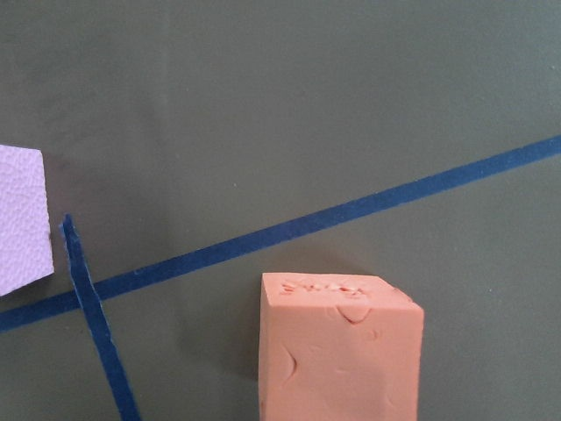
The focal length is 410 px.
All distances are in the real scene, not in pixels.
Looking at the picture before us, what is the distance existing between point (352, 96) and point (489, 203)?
0.310ft

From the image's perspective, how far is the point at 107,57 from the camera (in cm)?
19.7

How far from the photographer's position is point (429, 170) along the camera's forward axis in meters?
0.22

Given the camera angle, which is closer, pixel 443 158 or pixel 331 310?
pixel 331 310

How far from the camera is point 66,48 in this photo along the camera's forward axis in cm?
19.5

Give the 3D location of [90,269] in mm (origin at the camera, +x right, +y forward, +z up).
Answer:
(-94, 202, -28)

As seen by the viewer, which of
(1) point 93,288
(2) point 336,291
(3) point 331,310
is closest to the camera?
(3) point 331,310

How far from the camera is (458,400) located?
225mm

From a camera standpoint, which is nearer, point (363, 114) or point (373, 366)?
point (373, 366)

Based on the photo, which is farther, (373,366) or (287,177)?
(287,177)

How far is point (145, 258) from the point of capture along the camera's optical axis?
20.4 centimetres

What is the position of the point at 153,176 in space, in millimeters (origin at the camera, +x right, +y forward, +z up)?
(-63, 203, 18)

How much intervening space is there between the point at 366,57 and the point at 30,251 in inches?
7.32

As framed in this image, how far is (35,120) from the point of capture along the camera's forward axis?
196 millimetres

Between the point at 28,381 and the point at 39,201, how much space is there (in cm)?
9.1

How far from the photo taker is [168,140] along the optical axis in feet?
0.67

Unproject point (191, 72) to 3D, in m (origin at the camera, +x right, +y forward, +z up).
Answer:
(-0.044, 0.202, 0.070)

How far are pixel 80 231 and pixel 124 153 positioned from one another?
4.4 centimetres

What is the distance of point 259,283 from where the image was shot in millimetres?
211

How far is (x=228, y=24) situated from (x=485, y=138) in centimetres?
14.7

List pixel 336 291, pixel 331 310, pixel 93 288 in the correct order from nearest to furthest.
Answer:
pixel 331 310 < pixel 336 291 < pixel 93 288

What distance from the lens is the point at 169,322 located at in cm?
20.7

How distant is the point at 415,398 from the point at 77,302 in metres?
0.16
